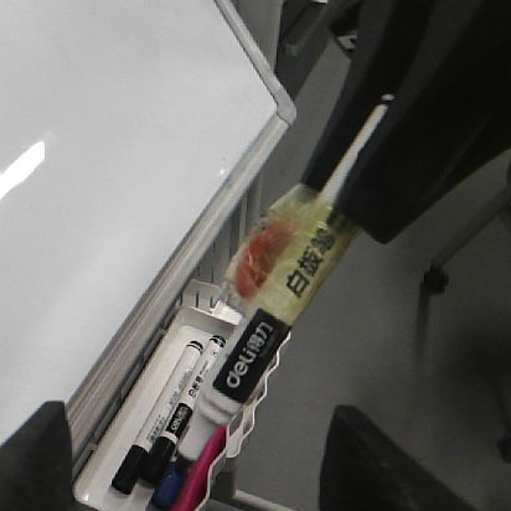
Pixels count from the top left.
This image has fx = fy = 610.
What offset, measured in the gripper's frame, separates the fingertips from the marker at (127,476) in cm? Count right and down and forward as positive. [-4.9, 22.3, 26.9]
